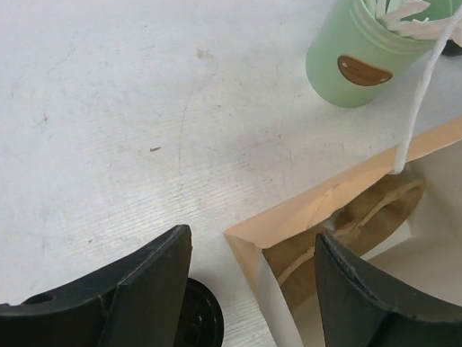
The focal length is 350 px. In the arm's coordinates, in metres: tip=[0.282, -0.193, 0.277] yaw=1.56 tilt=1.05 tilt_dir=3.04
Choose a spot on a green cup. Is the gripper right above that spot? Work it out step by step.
Green cup: pixel (356, 56)
Where the gripper would land: (224, 245)
Gap right in the image ≈ 0.115 m
Gap up in the image ≈ 0.179 m
Image right, in the arm's axes = (cos(yaw), sin(yaw)) = (cos(1.56), sin(1.56)) = (0.011, 1.000)
Image up, in the arm's axes = (-sin(yaw), cos(yaw)) = (-1.000, 0.011)
Move = gap right × image right + gap up × image up = 0.115 × (0.011, 1.000) + 0.179 × (-1.000, 0.011) = (-0.178, 0.117) m
Target = tip + move = (0.282, -0.193) + (-0.178, 0.117) = (0.104, -0.076) m
Length of the move = √((-0.178)² + 0.117²) = 0.213 m
Lined up (within 0.02 m)? 0.213 ≥ 0.02, so no
